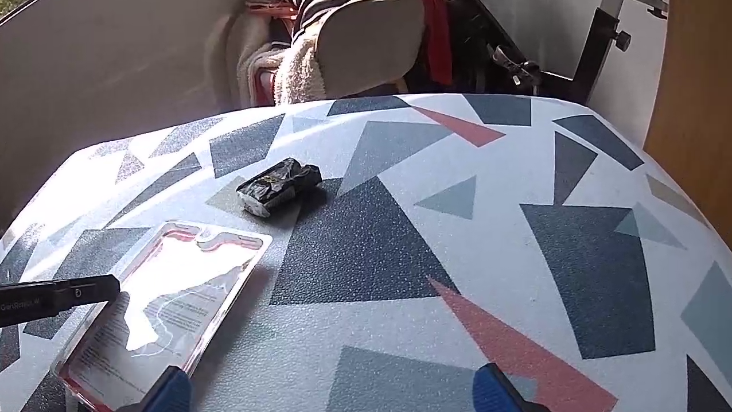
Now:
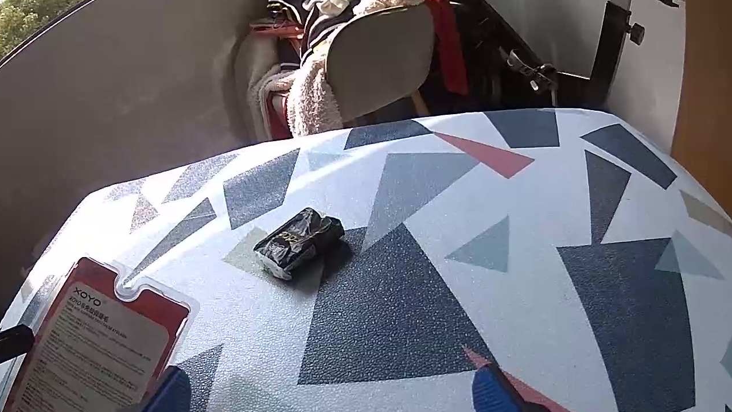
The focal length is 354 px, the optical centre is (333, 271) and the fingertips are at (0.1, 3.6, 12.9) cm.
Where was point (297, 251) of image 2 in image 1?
[277, 189]
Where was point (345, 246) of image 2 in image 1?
[321, 192]
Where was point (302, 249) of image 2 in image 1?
[282, 189]
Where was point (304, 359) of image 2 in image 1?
[277, 283]
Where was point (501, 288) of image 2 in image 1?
[466, 232]
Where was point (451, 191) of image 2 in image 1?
[424, 154]
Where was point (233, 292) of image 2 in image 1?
[213, 229]
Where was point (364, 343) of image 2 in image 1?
[334, 270]
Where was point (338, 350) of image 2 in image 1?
[310, 275]
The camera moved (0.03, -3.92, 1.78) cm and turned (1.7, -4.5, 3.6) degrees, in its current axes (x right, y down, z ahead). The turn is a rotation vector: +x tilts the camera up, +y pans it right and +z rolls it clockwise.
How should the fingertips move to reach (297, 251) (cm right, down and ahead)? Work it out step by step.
Same point in image 1: (277, 189)
Lens distortion: small
Without the rotation = (277, 189) rotated by (-1.7, 4.5, -3.6) degrees = (301, 203)
Shift in y = 203 - 251 = -48 px
Pixels from centre = 203 - 271 = -68 px
Depth = (focal length * move down - pixels from centre * move ahead) / shift = (354 * (-3.92) - (-68) * 1.78) / (-48) = (-1387.68 - (-121.04)) / (-48) = -1266.64 / (-48) = 26.4 cm
Right of the camera = (x - centre x) * depth / focal length = (297 - 333) * 26.4 / 354 = -2.7 cm
Down from the camera = (y - centre y) * depth / focal length = (251 - 271) * 26.4 / 354 = -1.5 cm
From the fingertips = (right, down, depth) - fingertips = (-2.7, -1.5, 26.4) - (0.1, 3.6, 12.9) = (-2.8, -5.1, 13.5) cm
If I closed now, would that point be between the fingertips? no
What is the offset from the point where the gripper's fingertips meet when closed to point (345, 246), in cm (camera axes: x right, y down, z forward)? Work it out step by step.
Same point in image 1: (321, 192)
Lens distortion: small
Without the rotation = (321, 192) rotated by (-1.7, 4.5, -3.6) degrees = (344, 203)
Shift in y = 203 - 246 = -43 px
Pixels from centre = 203 - 271 = -68 px
Depth = (focal length * move down - pixels from centre * move ahead) / shift = (354 * (-3.92) - (-68) * 1.78) / (-43) = (-1387.68 - (-121.04)) / (-43) = -1266.64 / (-43) = 29.5 cm
Right of the camera = (x - centre x) * depth / focal length = (345 - 333) * 29.5 / 354 = 1.0 cm
Down from the camera = (y - centre y) * depth / focal length = (246 - 271) * 29.5 / 354 = -2.1 cm
From the fingertips = (right, down, depth) - fingertips = (1.0, -2.1, 29.5) - (0.1, 3.6, 12.9) = (0.9, -5.7, 16.6) cm
If I closed now, would that point be between the fingertips? no
